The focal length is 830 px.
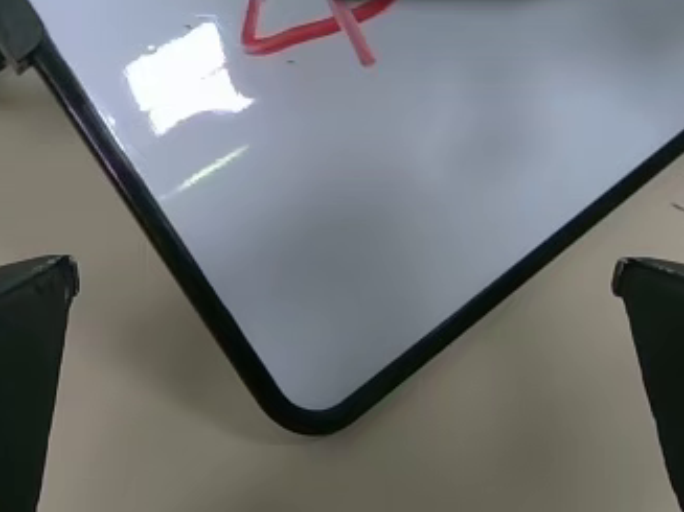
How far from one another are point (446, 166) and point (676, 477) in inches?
3.73

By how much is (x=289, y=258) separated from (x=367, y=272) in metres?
0.017

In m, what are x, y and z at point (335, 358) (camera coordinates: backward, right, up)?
(-0.165, -0.002, -0.020)

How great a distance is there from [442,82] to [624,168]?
47mm

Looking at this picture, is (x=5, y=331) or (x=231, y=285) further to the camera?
(x=231, y=285)

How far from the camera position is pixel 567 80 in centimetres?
18.6

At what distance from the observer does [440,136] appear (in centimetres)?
17.6

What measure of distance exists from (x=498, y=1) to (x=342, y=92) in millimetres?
43

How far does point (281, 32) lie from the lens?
0.549 ft

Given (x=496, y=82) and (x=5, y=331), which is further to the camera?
(x=496, y=82)

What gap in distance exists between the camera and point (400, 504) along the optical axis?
160mm

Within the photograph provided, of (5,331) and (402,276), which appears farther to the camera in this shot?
(402,276)

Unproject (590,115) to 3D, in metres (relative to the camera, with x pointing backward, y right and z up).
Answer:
(-0.187, 0.055, 0.032)

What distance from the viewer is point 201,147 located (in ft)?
0.524

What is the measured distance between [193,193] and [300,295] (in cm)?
2.9

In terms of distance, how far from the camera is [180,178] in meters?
0.157

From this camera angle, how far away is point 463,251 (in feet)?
0.581

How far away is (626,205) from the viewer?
7.76 inches

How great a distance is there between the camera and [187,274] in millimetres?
155

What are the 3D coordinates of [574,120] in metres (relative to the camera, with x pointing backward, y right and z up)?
(-0.186, 0.051, 0.030)

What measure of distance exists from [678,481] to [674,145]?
11.9 centimetres
